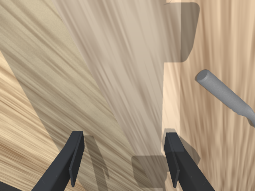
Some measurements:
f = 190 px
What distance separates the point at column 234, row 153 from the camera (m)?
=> 0.20
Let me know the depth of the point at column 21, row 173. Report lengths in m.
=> 0.26
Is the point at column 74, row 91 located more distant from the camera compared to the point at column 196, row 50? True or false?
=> true
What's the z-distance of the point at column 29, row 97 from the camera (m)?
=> 0.17
